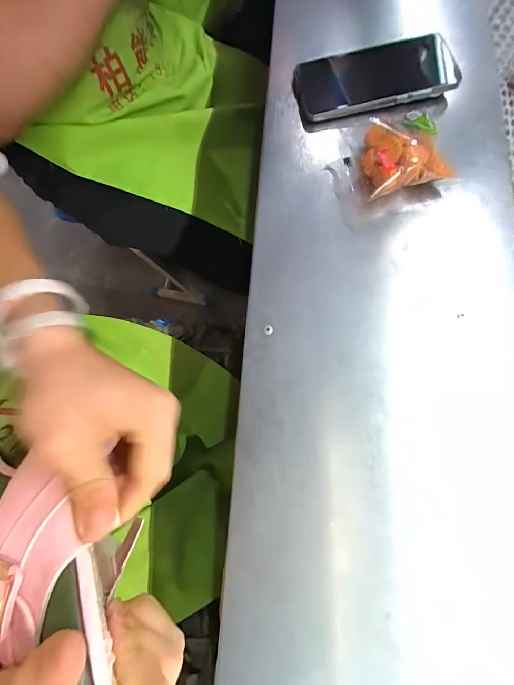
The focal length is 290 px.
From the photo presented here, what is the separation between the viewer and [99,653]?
127 millimetres

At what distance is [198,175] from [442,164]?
15.07 inches

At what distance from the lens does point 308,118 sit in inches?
11.81

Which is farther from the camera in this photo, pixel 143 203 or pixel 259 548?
pixel 143 203

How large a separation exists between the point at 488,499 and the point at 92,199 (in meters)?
0.637

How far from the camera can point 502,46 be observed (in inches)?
13.40

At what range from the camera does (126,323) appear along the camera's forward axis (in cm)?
41.5

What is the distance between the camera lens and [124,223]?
1.707ft

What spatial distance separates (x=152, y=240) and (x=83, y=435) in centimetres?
46.4

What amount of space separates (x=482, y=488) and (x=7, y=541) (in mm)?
343

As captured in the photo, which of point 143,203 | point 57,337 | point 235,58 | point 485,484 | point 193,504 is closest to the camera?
point 57,337

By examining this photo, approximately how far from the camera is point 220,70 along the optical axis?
59.6 cm

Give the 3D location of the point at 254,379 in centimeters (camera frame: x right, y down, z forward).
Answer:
(-0.2, 3.1, 24.8)

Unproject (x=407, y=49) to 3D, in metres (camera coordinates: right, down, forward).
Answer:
(0.157, -0.307, 0.308)

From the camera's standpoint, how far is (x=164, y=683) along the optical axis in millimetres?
147

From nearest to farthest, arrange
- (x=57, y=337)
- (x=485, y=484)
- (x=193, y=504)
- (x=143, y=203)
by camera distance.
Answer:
(x=57, y=337), (x=485, y=484), (x=193, y=504), (x=143, y=203)

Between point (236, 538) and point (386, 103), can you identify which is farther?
point (386, 103)

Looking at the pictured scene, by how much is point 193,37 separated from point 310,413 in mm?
713

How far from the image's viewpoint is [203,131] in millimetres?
488

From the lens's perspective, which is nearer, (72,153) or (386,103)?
(386,103)

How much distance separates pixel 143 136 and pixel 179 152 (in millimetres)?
56

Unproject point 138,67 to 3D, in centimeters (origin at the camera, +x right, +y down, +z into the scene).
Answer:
(-17.7, -41.3, 44.0)

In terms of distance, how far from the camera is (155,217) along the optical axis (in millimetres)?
490
